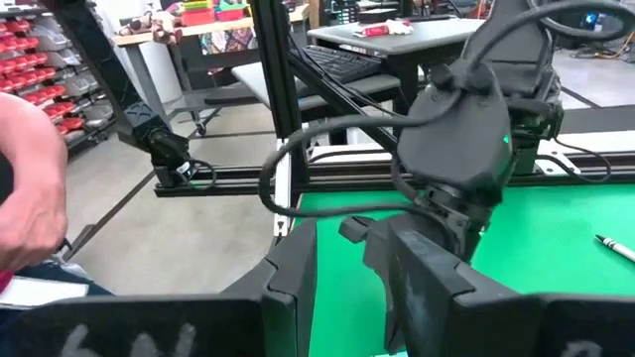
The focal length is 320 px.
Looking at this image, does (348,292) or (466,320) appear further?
(348,292)

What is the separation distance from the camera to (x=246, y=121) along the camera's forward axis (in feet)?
10.197

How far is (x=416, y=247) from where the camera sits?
0.082 metres

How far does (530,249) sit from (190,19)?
2216mm

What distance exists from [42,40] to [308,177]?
3.556 meters

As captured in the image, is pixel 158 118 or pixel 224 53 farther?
pixel 224 53

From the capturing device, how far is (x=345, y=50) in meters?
1.018

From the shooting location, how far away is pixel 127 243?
5.878 ft

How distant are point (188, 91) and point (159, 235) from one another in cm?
146.5

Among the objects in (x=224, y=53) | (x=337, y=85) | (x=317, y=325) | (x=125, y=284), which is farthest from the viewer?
(x=224, y=53)

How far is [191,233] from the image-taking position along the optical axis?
5.910ft

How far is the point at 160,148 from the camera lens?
1.765 ft

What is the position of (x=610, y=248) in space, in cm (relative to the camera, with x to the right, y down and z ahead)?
(34.3, 8.2, 37.9)

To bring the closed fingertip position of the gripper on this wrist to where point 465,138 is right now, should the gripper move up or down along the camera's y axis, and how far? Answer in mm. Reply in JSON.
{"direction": "up", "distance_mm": 45}

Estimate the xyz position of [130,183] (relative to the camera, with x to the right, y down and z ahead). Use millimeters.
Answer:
(-1432, 32, 2392)

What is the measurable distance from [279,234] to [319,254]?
2.99 inches

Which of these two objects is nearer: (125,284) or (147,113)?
(147,113)

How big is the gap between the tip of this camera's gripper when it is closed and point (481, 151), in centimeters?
13.2

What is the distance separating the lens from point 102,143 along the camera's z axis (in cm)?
324.5

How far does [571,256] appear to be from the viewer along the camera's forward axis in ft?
1.246

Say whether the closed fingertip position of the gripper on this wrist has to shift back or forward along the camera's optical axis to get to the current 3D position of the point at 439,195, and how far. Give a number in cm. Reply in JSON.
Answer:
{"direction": "forward", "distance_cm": 15.1}

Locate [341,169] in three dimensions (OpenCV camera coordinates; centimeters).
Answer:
(3.6, -1.9, 58.4)

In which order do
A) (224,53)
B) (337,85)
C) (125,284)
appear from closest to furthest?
(337,85) → (125,284) → (224,53)

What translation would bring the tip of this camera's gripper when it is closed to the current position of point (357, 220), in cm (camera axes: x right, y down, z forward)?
(2.7, 2.4, 22.6)

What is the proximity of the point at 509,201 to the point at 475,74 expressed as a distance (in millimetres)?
336

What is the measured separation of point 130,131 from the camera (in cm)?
49.8

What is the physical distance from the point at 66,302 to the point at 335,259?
40.0cm
